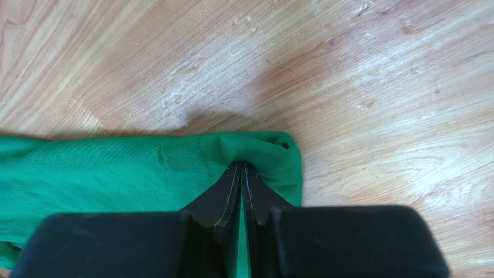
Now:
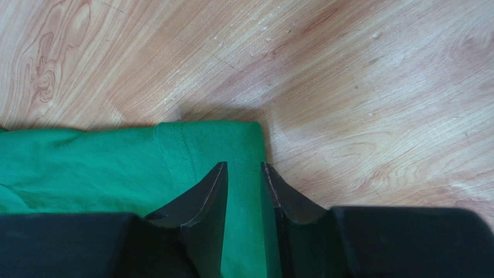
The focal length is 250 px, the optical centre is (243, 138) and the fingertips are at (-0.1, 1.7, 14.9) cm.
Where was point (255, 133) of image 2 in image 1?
[291, 144]
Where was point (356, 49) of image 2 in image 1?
[451, 41]
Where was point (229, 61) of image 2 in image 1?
[263, 52]
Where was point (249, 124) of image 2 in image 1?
[283, 134]
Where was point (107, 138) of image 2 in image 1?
[80, 151]
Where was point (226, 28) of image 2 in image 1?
[265, 5]
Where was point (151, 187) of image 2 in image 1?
[143, 206]
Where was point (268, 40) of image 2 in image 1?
[326, 25]
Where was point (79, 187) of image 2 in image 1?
[40, 207]
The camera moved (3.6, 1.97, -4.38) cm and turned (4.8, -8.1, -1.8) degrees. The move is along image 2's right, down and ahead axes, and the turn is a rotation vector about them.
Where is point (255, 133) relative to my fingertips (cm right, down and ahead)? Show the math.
Match in image 1: (291, 144)
Lens distortion: small
With the camera's turn undone = (291, 144) rotated by (-4.8, 8.1, 1.8) degrees = (329, 168)
Disparity in x = 329 − 255 = 74 px
Pixels from centre = 329 − 243 = 86 px
Depth = (focal length × move right − pixels from centre × move ahead) / disparity = (250 × 3.6 − 86 × (-4.38)) / 74 = (900 − (-376.68)) / 74 = 1276.68 / 74 = 17.3 cm
Right of the camera = (x − centre x) × depth / focal length = (255 − 243) × 17.3 / 250 = 0.8 cm
Down from the camera = (y − centre y) × depth / focal length = (133 − 138) × 17.3 / 250 = -0.3 cm
Offset = (right, down, depth) − fingertips = (0.8, -0.3, 17.3) − (-0.1, 1.7, 14.9) = (0.9, -2.0, 2.4) cm
Between the fingers? no
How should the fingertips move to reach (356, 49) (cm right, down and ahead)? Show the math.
Match in image 1: (451, 41)
Lens distortion: small
With the camera's turn undone = (451, 41) rotated by (-4.8, 8.1, 1.8) degrees = (514, 60)
Disparity in x = 514 − 356 = 158 px
Pixels from centre = 514 − 243 = 271 px
Depth = (focal length × move right − pixels from centre × move ahead) / disparity = (250 × 3.6 − 271 × (-4.38)) / 158 = (900 − (-1186.98)) / 158 = 2086.98 / 158 = 13.2 cm
Right of the camera = (x − centre x) × depth / focal length = (356 − 243) × 13.2 / 250 = 6.0 cm
Down from the camera = (y − centre y) × depth / focal length = (49 − 138) × 13.2 / 250 = -4.7 cm
Offset = (right, down, depth) − fingertips = (6.0, -4.7, 13.2) − (-0.1, 1.7, 14.9) = (6.1, -6.4, -1.7) cm
Between the fingers? no
